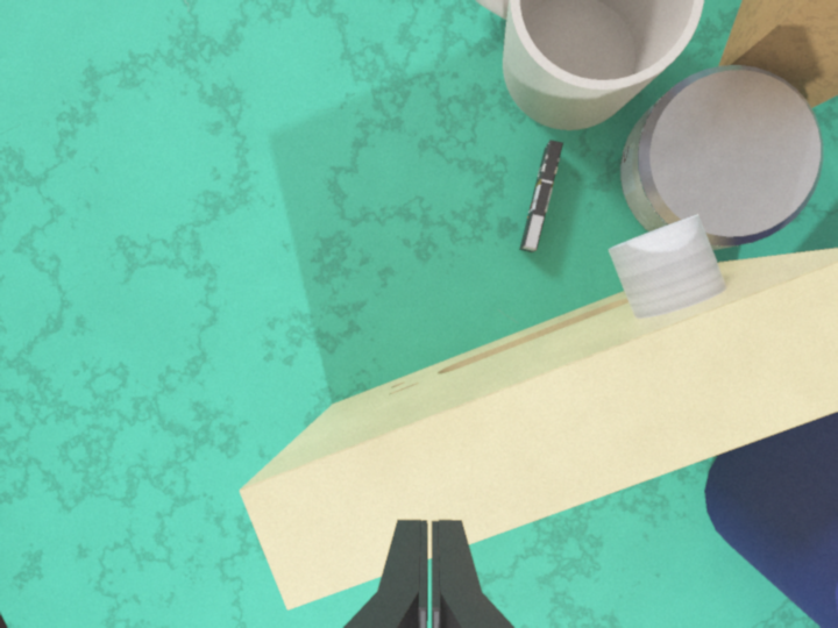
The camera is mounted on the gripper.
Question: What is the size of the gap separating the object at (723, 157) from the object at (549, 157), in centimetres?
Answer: roughly 3.3 cm

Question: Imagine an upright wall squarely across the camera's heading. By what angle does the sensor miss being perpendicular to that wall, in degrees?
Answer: roughly 4°

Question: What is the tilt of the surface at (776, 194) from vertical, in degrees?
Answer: roughly 90°

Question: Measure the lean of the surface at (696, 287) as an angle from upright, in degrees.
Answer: roughly 87°

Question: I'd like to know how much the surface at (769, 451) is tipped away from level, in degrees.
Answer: roughly 90°

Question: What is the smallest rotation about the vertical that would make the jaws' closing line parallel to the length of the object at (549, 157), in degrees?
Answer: roughly 76°

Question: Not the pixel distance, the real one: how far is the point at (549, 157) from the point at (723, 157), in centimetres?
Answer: roughly 7.9 cm

